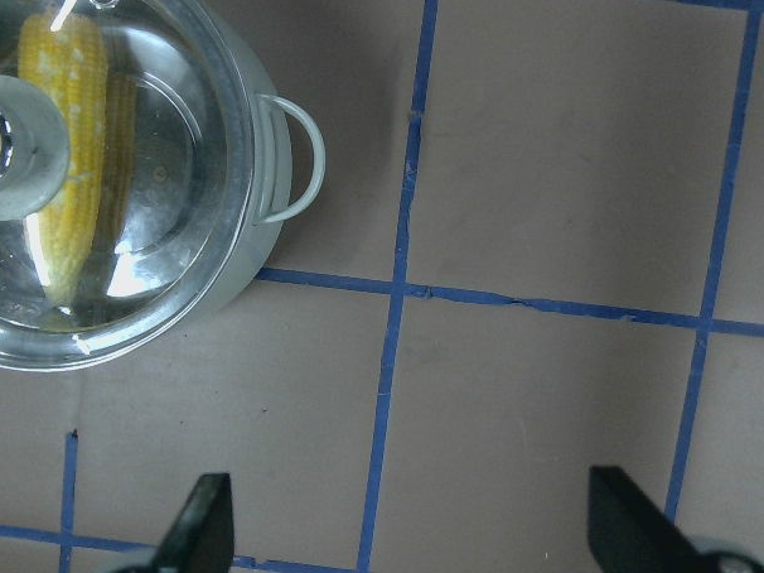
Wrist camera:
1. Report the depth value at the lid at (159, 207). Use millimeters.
411
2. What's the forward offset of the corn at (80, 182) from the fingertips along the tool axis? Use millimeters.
217
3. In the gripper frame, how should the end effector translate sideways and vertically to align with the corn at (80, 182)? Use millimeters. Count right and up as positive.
-190, 89
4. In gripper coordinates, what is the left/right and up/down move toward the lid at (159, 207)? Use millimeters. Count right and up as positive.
-155, 73
